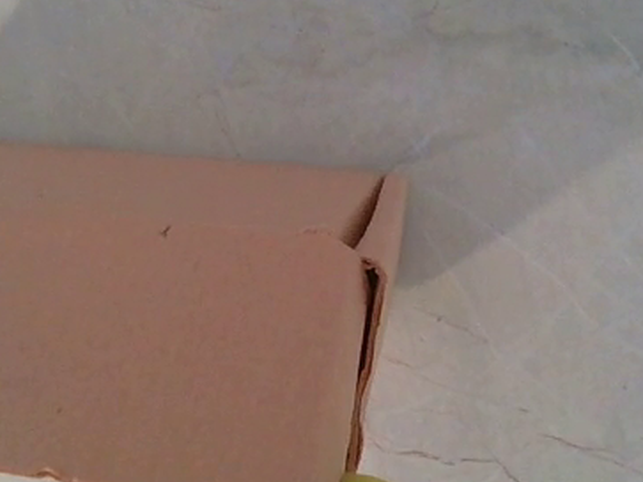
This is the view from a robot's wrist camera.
Input: How far is the spot at pixel (558, 48) from me, looking through this camera? I need it in millimetres.
Output: 190
Input: Tell me the distance from the viewpoint to the spot at pixel (22, 20). I need it in millimetres.
Output: 210
Input: Depth estimate for the spot at pixel (562, 335), please. I need it in millimetres.
Output: 198
Input: I'd like the distance from the camera to the spot at pixel (539, 46). I need it in millimetres.
Output: 191
Input: Say the depth of the spot at pixel (585, 183). I need it in millimetres.
Output: 193
Input: From where this photo was taken, how far away is the spot at pixel (459, 4)? I need it in millimetres.
Output: 192
